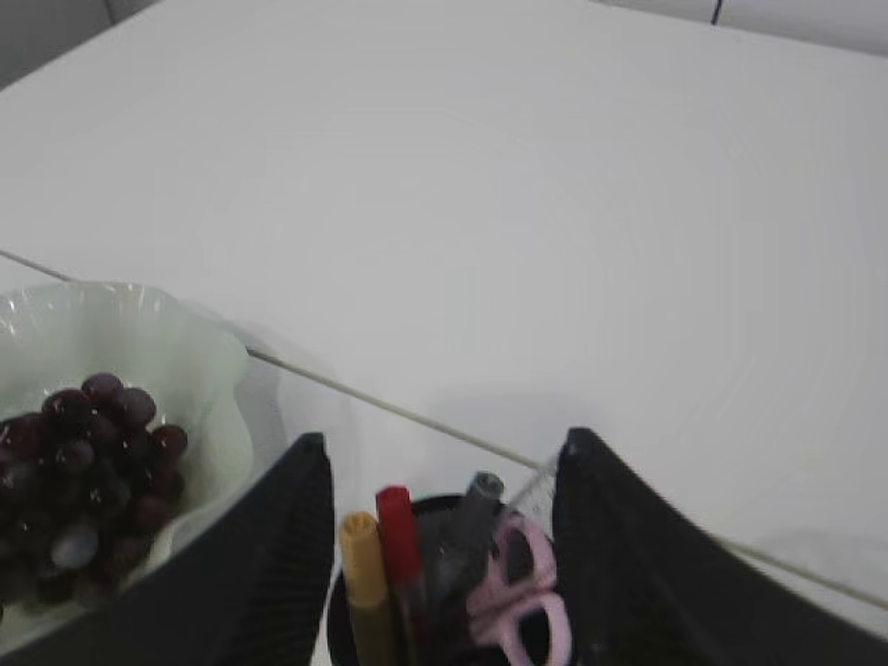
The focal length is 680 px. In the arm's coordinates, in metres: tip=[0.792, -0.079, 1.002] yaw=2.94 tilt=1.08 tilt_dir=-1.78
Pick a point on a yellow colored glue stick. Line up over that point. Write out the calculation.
Yellow colored glue stick: pixel (364, 566)
Where the gripper would land: (433, 624)
Offset right in the image ≈ -0.022 m
Offset up in the image ≈ 0.011 m
Image right, in the arm's axes = (cos(yaw), sin(yaw)) = (cos(2.94), sin(2.94)) = (-0.980, 0.200)
Image up, in the arm's axes = (-sin(yaw), cos(yaw)) = (-0.200, -0.980)
Move = offset right × image right + offset up × image up = -0.022 × (-0.980, 0.200) + 0.011 × (-0.200, -0.980) = (0.019, -0.015) m
Goal = tip + move = (0.792, -0.079) + (0.019, -0.015) = (0.811, -0.094) m
Length of the move = √(0.019² + (-0.015)²) = 0.024 m
Already lined up (within 0.02 m)? 0.024 ≥ 0.02, so no
